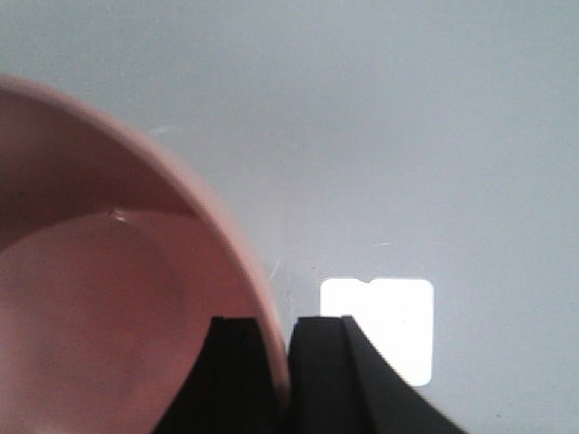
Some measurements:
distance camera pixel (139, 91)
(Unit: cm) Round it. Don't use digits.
twenty-three centimetres
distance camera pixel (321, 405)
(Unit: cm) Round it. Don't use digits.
eight centimetres
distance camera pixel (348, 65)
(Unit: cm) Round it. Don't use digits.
twenty-three centimetres
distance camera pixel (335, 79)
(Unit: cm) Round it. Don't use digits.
twenty-three centimetres
